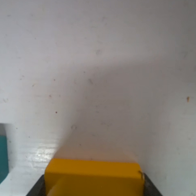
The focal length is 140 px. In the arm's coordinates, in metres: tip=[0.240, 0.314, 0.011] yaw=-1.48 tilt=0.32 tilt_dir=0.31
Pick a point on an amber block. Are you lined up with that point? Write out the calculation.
Amber block: at (93, 188)
Spot straight below the gripper: (90, 181)
Offset right in the image ≈ 0.003 m
Offset up in the image ≈ 0.007 m (measured in the arm's xy plane; from this camera angle, the point appears below the landing spot)
Image right, in the arm's axes = (cos(yaw), sin(yaw)) = (cos(-1.48), sin(-1.48)) = (0.091, -0.996)
Image up, in the arm's axes = (-sin(yaw), cos(yaw)) = (0.996, 0.091)
Move = offset right · image right + offset up · image up = 0.003 · (0.091, -0.996) + 0.007 · (0.996, 0.091) = (0.007, -0.002) m
Target = tip + move = (0.240, 0.314) + (0.007, -0.002) = (0.247, 0.312) m
Length of the move = √(0.007² + (-0.002)²) = 0.007 m
Lined up (within 0.02 m)? 0.007 < 0.02, so yes
